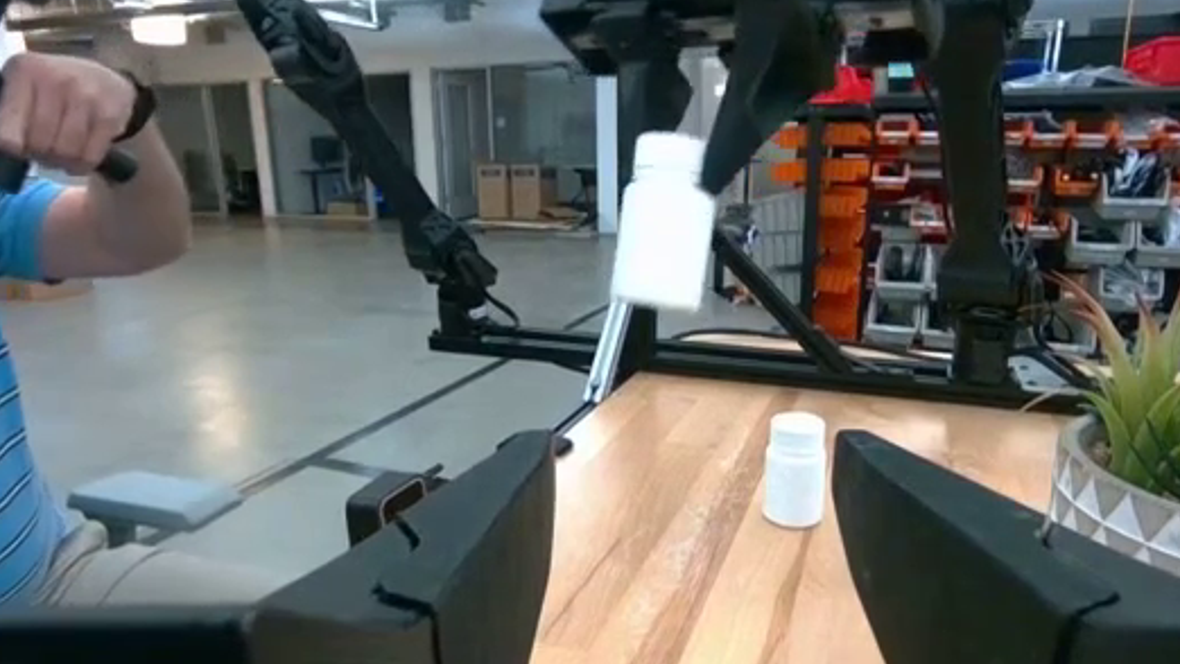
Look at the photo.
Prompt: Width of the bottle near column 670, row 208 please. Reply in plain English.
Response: Measured across, the bottle near column 670, row 208 comes to 4 centimeters.

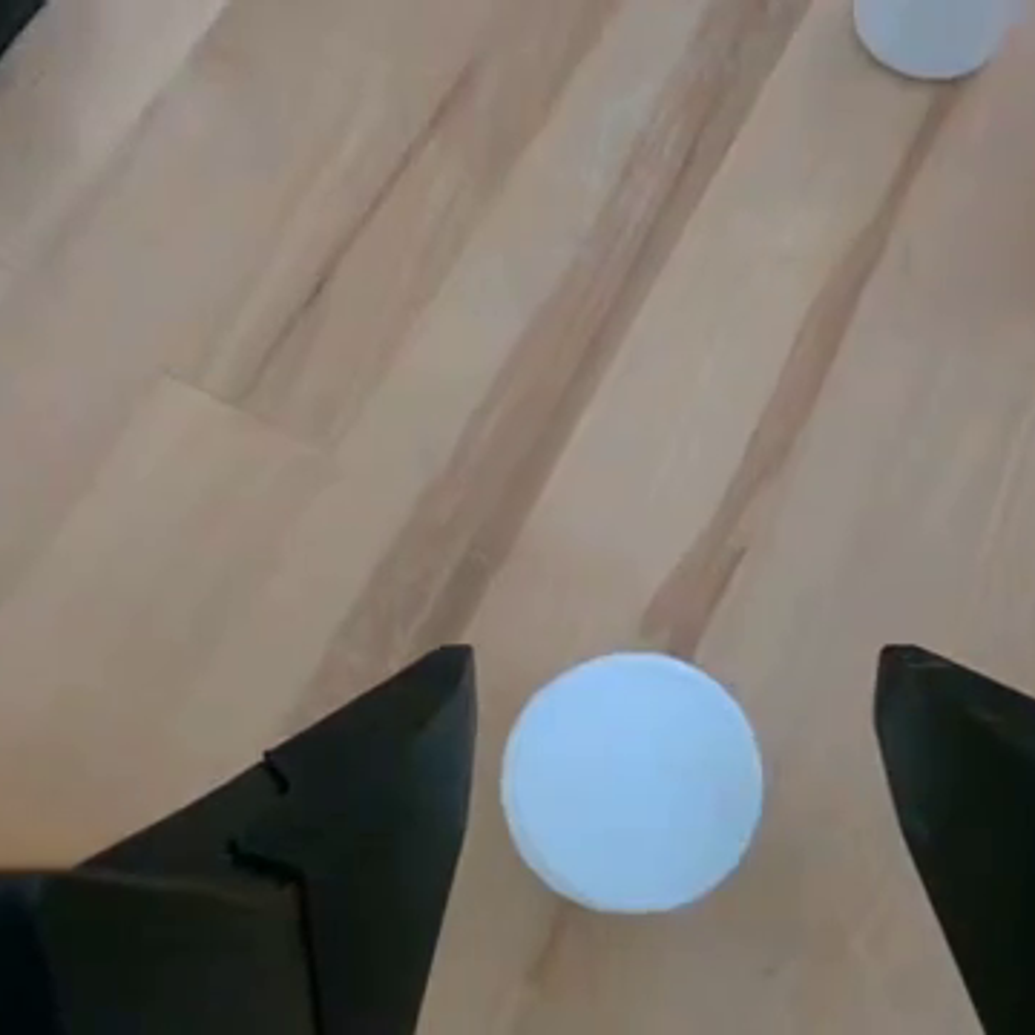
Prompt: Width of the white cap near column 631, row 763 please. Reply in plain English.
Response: Measured across, the white cap near column 631, row 763 comes to 4 centimeters.

